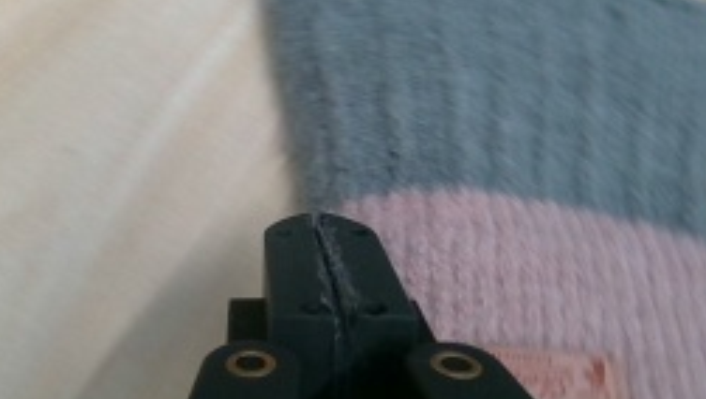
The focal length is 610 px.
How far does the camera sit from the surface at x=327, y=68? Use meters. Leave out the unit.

0.141

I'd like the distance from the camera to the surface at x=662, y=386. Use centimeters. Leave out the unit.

13.5

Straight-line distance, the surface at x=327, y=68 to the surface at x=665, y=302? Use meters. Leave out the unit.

0.089

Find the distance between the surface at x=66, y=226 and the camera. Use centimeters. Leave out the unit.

11.6

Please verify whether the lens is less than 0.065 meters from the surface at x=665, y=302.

No.

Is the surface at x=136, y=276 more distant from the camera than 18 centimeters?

No.

